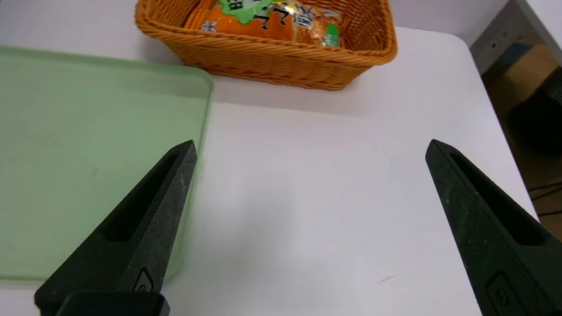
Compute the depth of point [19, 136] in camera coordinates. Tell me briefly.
I'd say 0.327 m.
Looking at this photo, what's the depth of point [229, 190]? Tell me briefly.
0.327 m, roughly.
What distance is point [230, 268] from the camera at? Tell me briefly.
0.286 m from the camera.
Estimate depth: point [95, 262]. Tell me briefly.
It's 0.067 m away.
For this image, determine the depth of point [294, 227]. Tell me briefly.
About 0.314 m from the camera.
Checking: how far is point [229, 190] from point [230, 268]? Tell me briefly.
Around 0.082 m, point to point.
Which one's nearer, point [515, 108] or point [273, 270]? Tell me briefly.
The closer one is point [273, 270].
